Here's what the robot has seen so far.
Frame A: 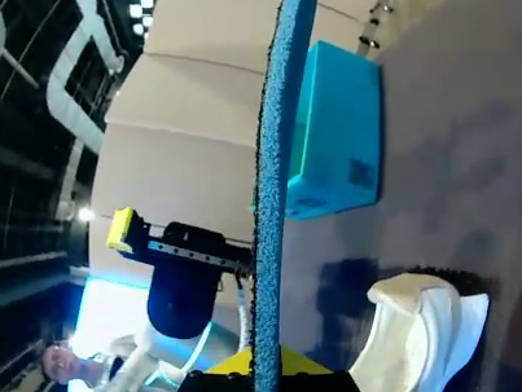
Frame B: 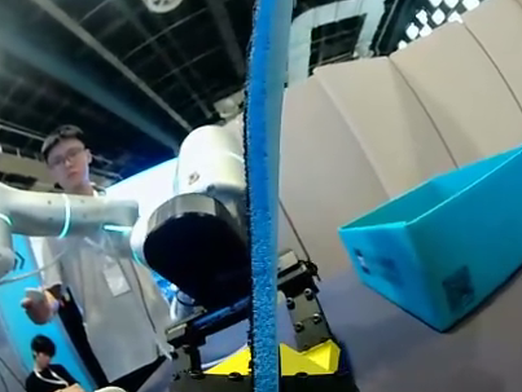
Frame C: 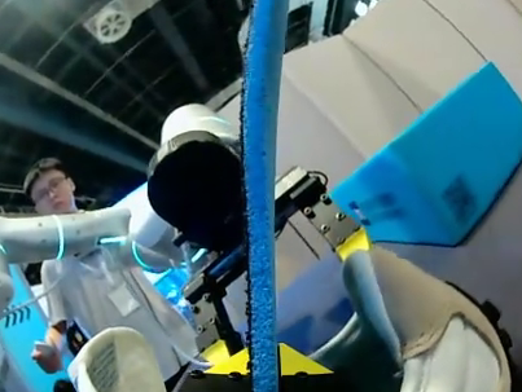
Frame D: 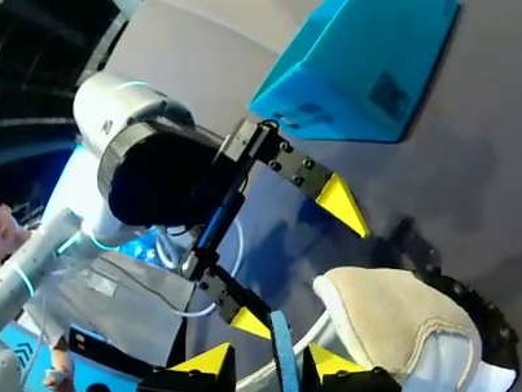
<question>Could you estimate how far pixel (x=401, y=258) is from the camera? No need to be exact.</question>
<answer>about 0.2 meters</answer>
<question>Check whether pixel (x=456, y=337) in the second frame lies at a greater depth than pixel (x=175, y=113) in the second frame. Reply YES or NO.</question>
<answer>NO</answer>
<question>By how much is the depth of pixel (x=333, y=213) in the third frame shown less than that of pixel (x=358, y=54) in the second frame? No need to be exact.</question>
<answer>5.6 meters</answer>
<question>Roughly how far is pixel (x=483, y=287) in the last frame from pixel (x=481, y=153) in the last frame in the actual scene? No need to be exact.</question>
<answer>about 0.1 meters</answer>
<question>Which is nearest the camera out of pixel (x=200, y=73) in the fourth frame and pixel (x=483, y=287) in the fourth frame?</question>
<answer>pixel (x=483, y=287) in the fourth frame</answer>
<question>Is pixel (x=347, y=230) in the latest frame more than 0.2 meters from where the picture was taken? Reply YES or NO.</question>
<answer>YES</answer>
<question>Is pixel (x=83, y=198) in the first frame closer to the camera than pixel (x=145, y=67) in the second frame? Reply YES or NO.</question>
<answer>NO</answer>
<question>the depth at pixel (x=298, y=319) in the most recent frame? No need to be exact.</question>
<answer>about 0.3 meters</answer>
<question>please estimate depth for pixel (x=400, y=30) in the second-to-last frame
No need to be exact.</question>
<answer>about 1.7 meters</answer>
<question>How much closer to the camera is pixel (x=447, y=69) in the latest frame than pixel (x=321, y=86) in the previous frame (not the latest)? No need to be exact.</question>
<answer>1.6 meters</answer>
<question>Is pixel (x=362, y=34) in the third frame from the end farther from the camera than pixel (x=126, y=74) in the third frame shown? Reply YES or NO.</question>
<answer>YES</answer>
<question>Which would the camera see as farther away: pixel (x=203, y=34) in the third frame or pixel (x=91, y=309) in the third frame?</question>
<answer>pixel (x=203, y=34) in the third frame</answer>
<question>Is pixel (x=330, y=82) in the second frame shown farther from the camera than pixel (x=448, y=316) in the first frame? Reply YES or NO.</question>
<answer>YES</answer>
